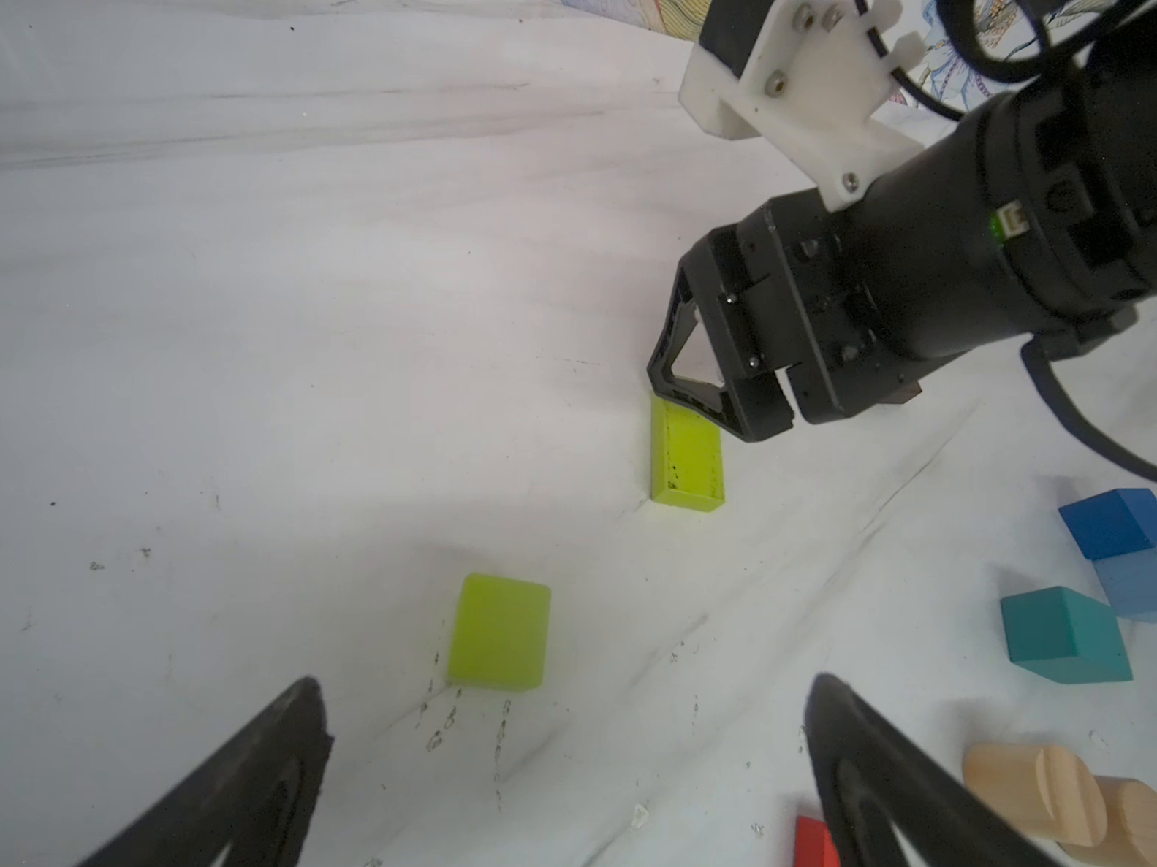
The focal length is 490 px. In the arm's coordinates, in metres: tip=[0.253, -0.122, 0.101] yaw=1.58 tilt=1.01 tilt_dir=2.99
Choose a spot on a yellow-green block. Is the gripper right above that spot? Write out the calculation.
Yellow-green block: at (500, 633)
Spot straight below the gripper: (495, 720)
Offset right in the picture ~ -0.004 m
Offset up in the picture ~ 0.023 m
Picture right, in the arm's axes = (cos(yaw), sin(yaw)) = (cos(1.58), sin(1.58)) = (-0.009, 1.000)
Picture up, in the arm's axes = (-sin(yaw), cos(yaw)) = (-1.000, -0.009)
Move = offset right * picture right + offset up * picture up = -0.004 * (-0.009, 1.000) + 0.023 * (-1.000, -0.009) = (-0.023, -0.004) m
Target = tip + move = (0.253, -0.122) + (-0.023, -0.004) = (0.230, -0.126) m
Length of the move = sqrt((-0.023)**2 + (-0.004)**2) = 0.023 m
Lined up (within 0.02 m)? 0.023 >= 0.02, so no
